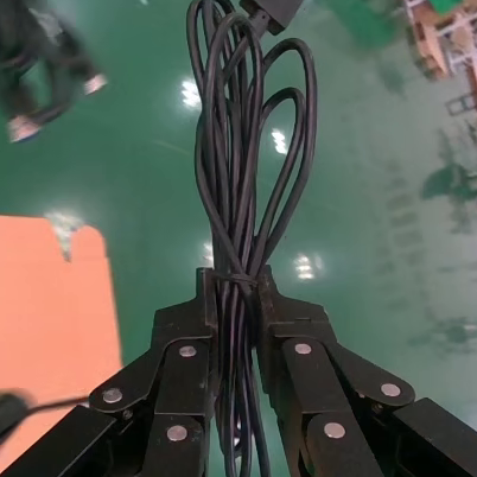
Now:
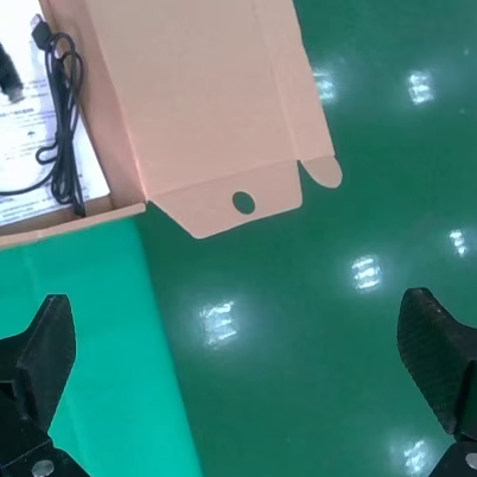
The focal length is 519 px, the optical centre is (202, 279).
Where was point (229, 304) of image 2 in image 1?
out of view
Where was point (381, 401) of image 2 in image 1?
out of view
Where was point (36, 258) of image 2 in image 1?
out of view
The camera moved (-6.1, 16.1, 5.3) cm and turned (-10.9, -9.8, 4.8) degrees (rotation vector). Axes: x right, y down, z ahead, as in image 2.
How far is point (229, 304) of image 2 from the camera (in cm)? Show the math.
Same point in image 1: out of view, so can't triangulate
Estimated depth ≈ 54.5 cm
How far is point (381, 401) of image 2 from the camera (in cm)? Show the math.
Same point in image 1: out of view, so can't triangulate
Estimated depth ≈ 68.5 cm
